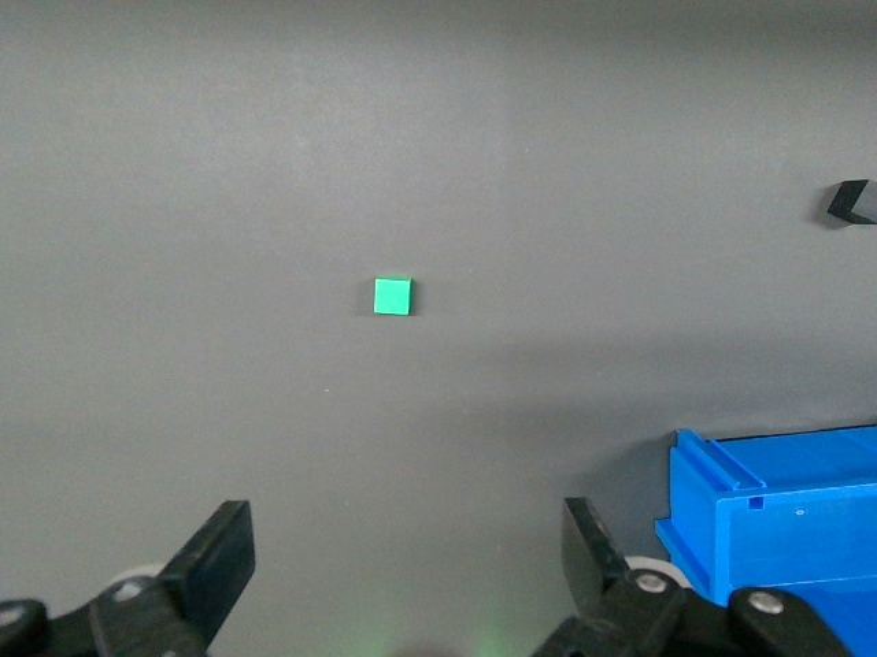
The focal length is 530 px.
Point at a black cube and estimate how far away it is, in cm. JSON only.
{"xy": [851, 201], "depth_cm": 52.8}
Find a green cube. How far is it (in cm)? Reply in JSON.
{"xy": [393, 296], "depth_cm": 54.8}
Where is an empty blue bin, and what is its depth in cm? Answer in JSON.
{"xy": [766, 500], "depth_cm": 47.1}
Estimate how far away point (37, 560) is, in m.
0.659
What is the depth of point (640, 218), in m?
0.560
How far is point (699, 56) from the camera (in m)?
0.523
